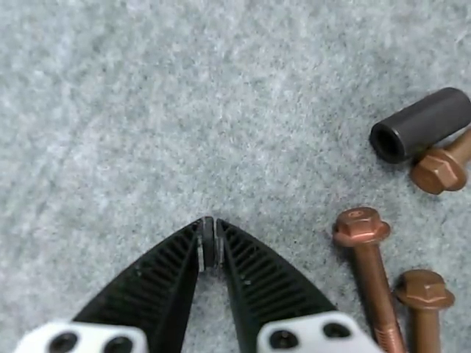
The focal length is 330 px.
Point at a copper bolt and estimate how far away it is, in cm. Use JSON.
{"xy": [360, 228], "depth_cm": 11.7}
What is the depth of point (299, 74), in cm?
12.5
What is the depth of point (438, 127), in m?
0.12
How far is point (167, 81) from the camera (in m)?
0.12
